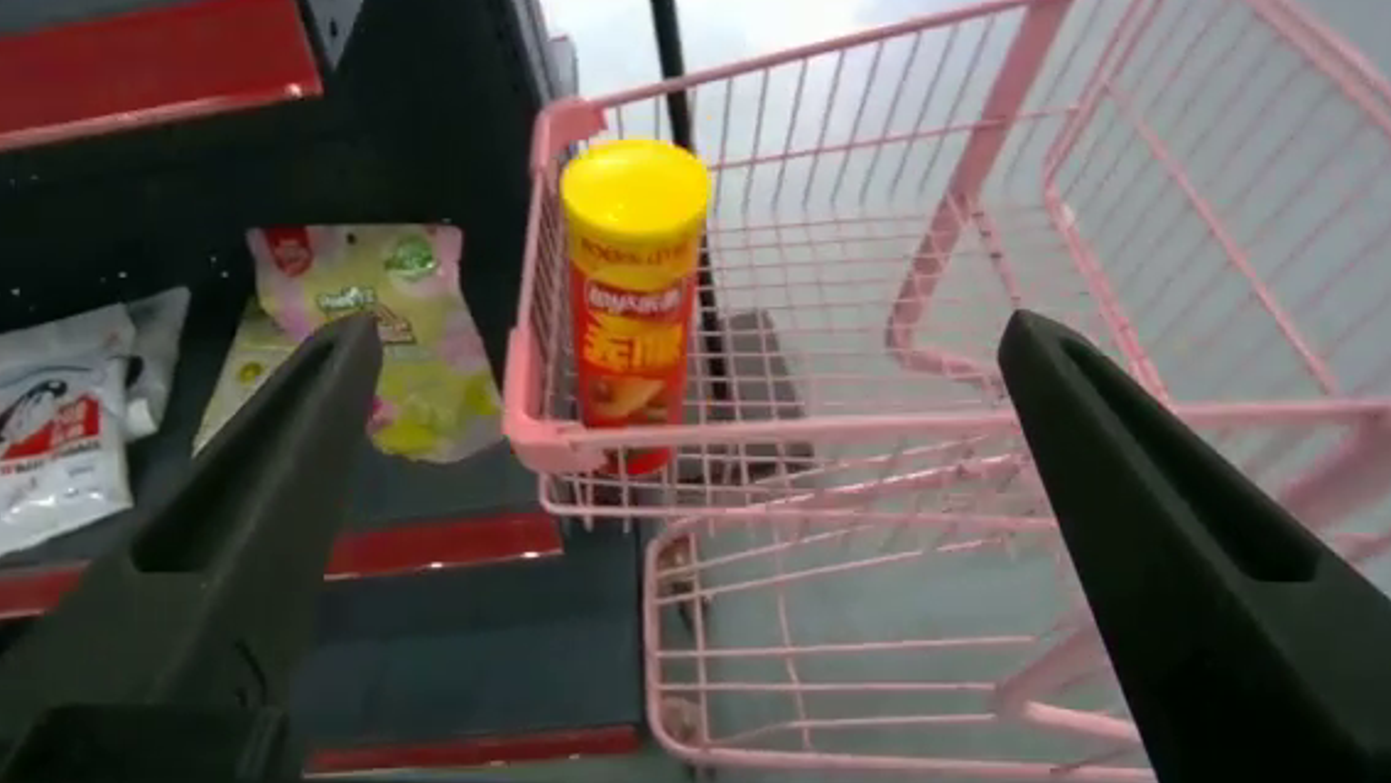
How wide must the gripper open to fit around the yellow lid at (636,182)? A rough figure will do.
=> Approximately 0.07 meters.
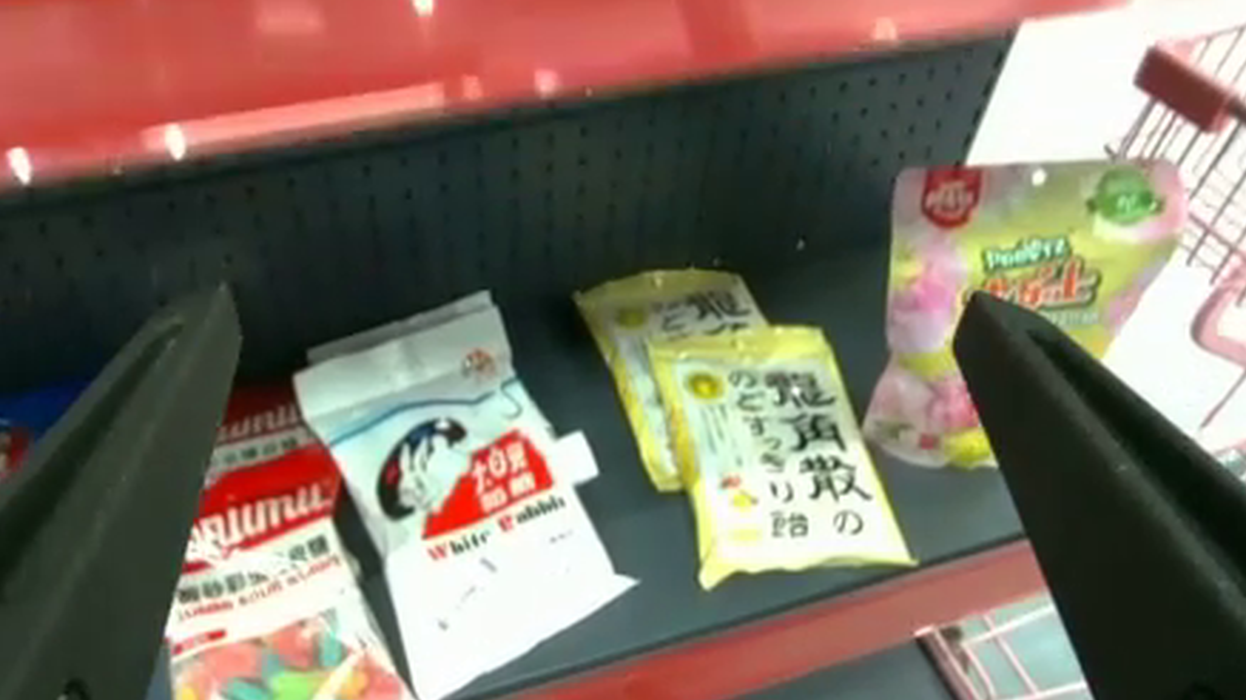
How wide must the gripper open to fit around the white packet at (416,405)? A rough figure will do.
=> Approximately 0.12 meters.
